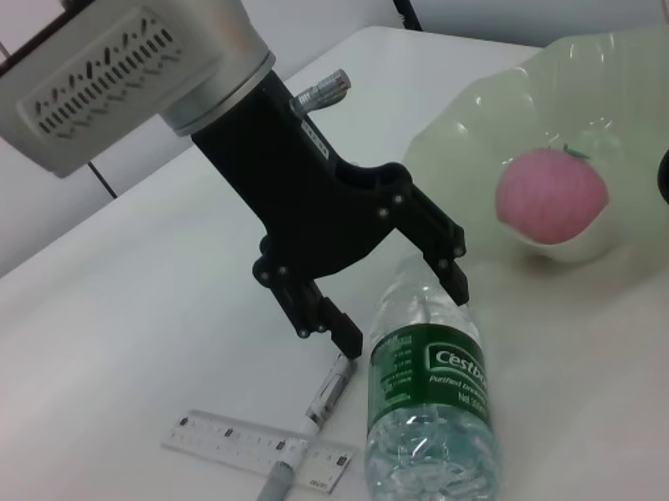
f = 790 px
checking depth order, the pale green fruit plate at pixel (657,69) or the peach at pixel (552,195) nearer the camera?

The peach

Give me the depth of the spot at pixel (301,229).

37 cm

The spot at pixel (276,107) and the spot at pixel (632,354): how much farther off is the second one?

7 cm

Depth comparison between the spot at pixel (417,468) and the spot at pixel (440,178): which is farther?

The spot at pixel (440,178)

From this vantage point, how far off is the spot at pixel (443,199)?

51 cm

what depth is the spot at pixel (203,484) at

46 cm

